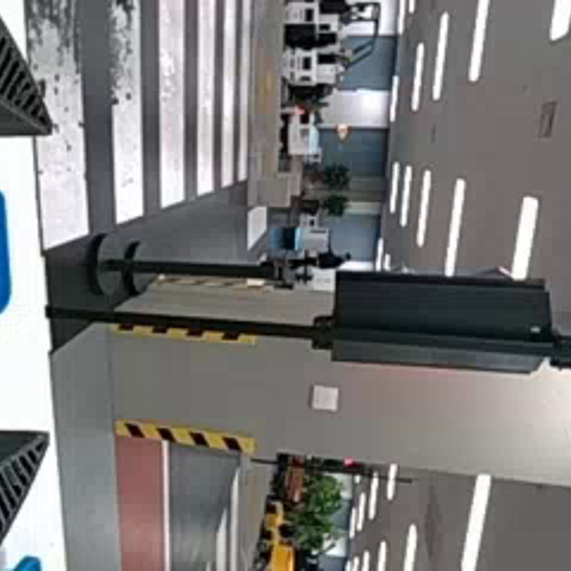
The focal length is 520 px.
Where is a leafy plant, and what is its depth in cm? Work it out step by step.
Pixel: (317, 531)
Edges: (292, 509), (335, 515)
Span in pixels = sqrt((335 - 292)^2 + (515 - 509)^2) = 43 px
Physical span: about 92.9 cm
Distance from the camera = focal length * physical span / span in pixels = 520 * 92.9 / 43 = 1123.4 cm
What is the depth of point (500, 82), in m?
5.225
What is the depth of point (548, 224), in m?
3.824
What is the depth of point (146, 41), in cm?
297.2
